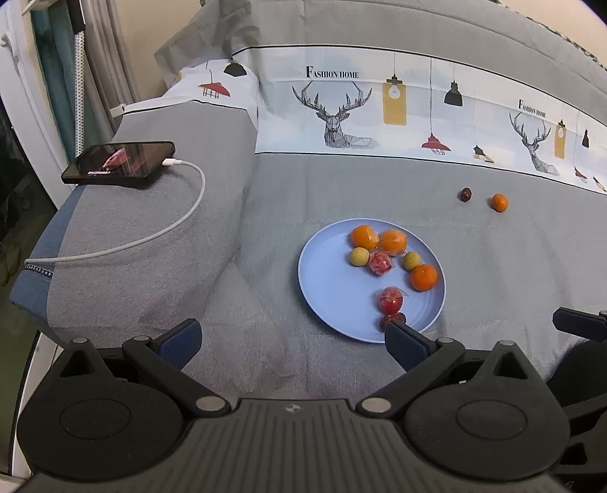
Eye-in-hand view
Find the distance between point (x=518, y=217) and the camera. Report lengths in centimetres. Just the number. 44.9
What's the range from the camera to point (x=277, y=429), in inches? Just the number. 2.0
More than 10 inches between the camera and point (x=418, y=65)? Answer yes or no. Yes
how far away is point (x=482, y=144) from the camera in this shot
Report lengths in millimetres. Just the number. 601
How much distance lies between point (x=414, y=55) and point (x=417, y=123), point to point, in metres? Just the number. 0.185
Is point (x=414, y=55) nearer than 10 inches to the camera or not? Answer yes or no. No
